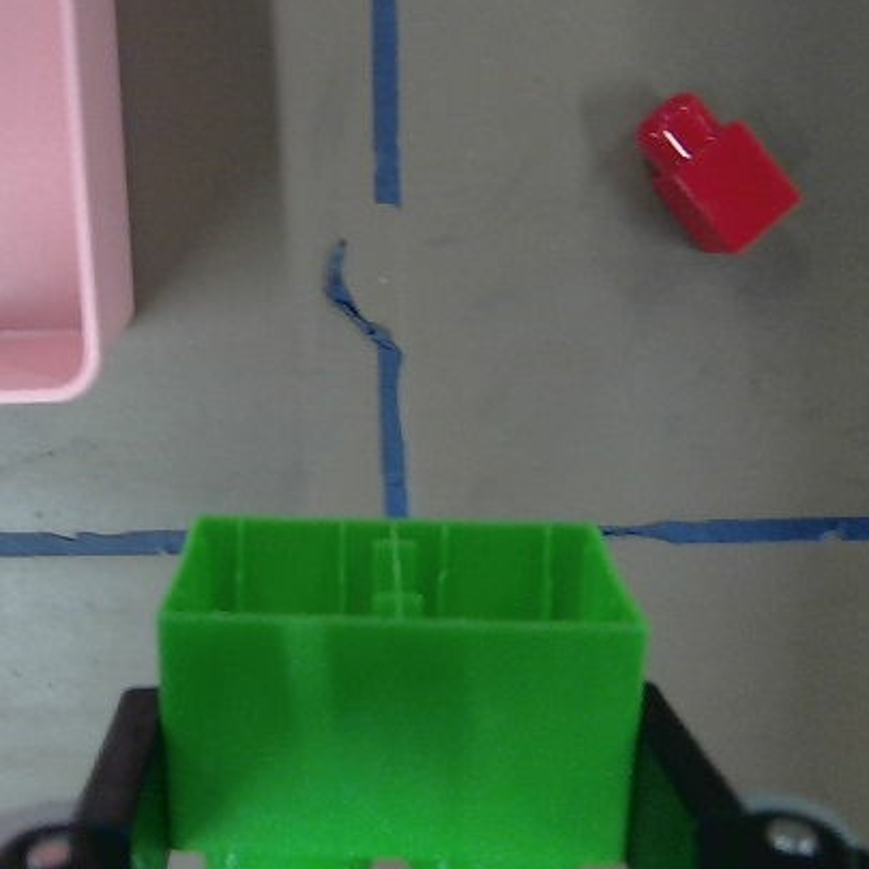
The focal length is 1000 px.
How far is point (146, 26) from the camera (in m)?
0.38
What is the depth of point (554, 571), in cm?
15.5
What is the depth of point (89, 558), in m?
0.42
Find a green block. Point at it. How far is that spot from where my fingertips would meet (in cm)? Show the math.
Where the fingertips would meet: at (386, 730), depth ≈ 16.0 cm
Green block: at (417, 691), depth ≈ 13.3 cm
Ahead = object depth − fingertip depth = 13.3 − 16.0 = -2.7 cm
Right of the fingertips ≈ 0.2 cm
Down from the fingertips ≈ -1.5 cm
Total distance = √(ahead² + right² + down²) = √((-2.7)² + 0.2² + (-1.5)²) = 3.1 cm
